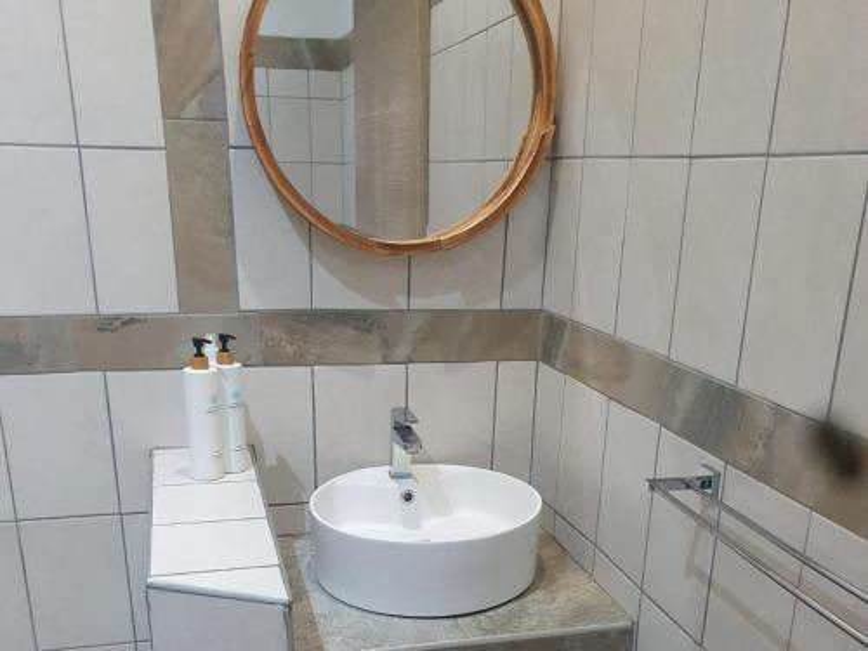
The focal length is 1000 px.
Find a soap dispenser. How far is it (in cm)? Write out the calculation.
Location: (203, 415)
Edge pixels: (198, 337), (207, 480)
Apparent span = √((207 - 198)² + (480 - 337)²) = 143 px
Actual span ≈ 24.4 cm
Distance = focal length × actual span / apparent span = 1000 × 24.4 / 143 = 170.6 cm
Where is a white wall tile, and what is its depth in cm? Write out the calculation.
Location: (716, 264)
Edge pixels: (705, 372), (729, 158)
Apparent span = √((729 - 705)² + (372 - 158)²) = 215 px
Actual span ≈ 31.9 cm
Distance = focal length × actual span / apparent span = 1000 × 31.9 / 215 = 148.4 cm
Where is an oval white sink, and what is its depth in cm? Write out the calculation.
Location: (426, 539)
Edge pixels: (315, 540), (535, 539)
Apparent span = √((535 - 315)² + (540 - 539)²) = 220 px
Actual span ≈ 38.3 cm
Distance = focal length × actual span / apparent span = 1000 × 38.3 / 220 = 174.1 cm
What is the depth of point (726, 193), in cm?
145.2
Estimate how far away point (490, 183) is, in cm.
189.3
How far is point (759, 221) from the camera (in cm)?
139.8
